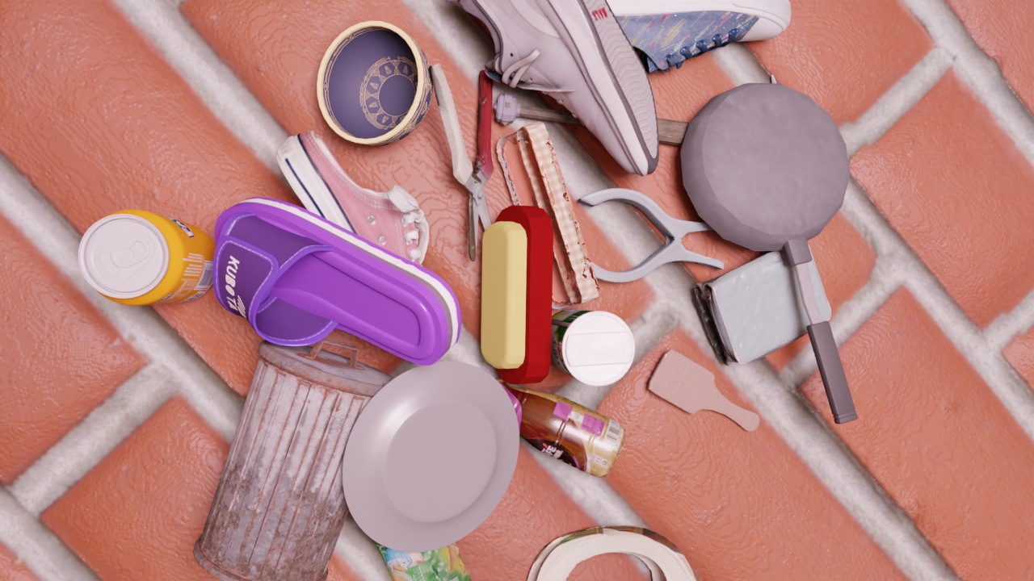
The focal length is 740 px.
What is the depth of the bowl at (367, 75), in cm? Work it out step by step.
Edges: (374, 20), (374, 145)
Actual size parallel to the image plane ≈ 12.0 cm
Size in the image = 145 - 20 = 125 px
Distance = focal length × actual size / size in the image = 740 × 12.0 / 125 = 71.0 cm
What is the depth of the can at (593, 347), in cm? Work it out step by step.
Edges: (552, 347), (635, 347)
Actual size parallel to the image plane ≈ 8.0 cm
Size in the image = 635 - 552 = 83 px
Distance = focal length × actual size / size in the image = 740 × 8.0 / 83 = 71.3 cm
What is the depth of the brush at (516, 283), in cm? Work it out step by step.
Edges: (517, 205), (515, 383)
Actual size parallel to the image plane ≈ 17.2 cm
Size in the image = √((517 - 515)² + (383 - 205)²) = 178 px
Distance = focal length × actual size / size in the image = 740 × 17.2 / 178 = 71.5 cm
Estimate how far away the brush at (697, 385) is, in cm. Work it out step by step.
Edges: (655, 366), (757, 428)
Actual size parallel to the image plane ≈ 12.8 cm
Size in the image = √((757 - 655)² + (428 - 366)²) = 119 px
Distance = focal length × actual size / size in the image = 740 × 12.8 / 119 = 79.6 cm
